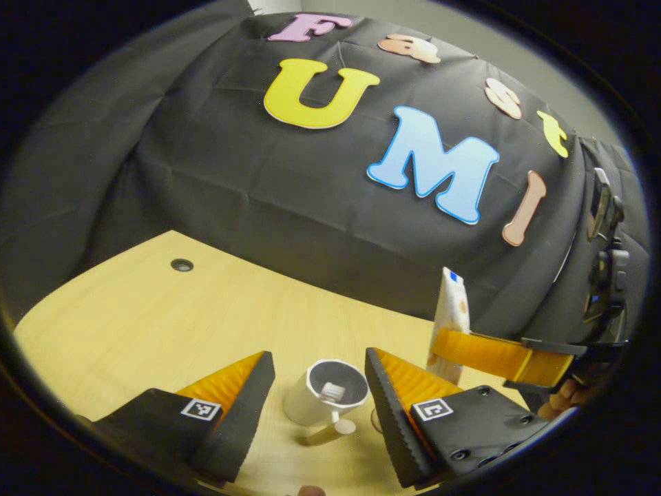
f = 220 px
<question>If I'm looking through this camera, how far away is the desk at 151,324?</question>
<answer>About 25.3 cm.</answer>
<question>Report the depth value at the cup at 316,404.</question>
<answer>About 19.3 cm.</answer>
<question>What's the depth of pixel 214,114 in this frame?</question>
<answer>About 49.2 cm.</answer>
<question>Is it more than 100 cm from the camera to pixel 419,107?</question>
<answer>No.</answer>
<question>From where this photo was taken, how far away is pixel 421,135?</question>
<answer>About 53.2 cm.</answer>
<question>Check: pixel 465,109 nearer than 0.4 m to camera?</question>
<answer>No.</answer>
